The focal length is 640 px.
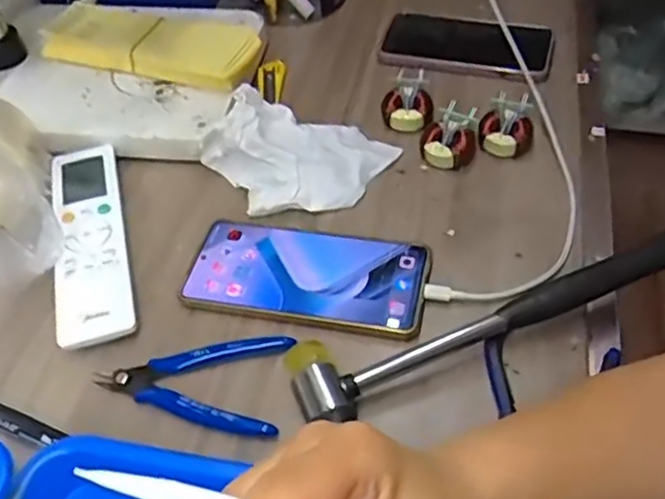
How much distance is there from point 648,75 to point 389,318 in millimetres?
1305

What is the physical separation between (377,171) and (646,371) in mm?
258

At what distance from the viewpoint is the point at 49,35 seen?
597 mm

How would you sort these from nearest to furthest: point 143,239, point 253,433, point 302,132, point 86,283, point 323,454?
point 323,454, point 253,433, point 86,283, point 143,239, point 302,132

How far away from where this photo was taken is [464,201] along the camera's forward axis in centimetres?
49.6

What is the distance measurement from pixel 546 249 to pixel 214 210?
24.8 cm

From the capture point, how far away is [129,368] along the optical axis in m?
0.411

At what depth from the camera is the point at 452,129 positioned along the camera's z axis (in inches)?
20.47

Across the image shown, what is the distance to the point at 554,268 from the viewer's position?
43.6 centimetres

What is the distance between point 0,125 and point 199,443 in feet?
0.937

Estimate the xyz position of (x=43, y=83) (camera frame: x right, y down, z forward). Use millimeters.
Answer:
(-251, -144, 582)

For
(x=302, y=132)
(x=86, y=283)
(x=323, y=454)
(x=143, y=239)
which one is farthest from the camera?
(x=302, y=132)

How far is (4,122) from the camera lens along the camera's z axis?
497 mm

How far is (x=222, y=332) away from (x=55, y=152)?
23.8 centimetres

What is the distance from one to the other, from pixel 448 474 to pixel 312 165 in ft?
1.041

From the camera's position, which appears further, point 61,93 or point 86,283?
point 61,93

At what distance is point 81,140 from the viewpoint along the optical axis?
1.774ft

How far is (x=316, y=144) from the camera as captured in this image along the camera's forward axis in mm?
524

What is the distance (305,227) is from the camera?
1.570 ft

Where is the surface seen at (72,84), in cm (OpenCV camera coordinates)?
(-22.6, -14.3, 58.0)

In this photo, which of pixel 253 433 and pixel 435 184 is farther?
pixel 435 184

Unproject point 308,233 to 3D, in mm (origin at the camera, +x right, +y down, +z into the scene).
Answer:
(-17, -11, 470)

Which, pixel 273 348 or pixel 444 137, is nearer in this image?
pixel 273 348
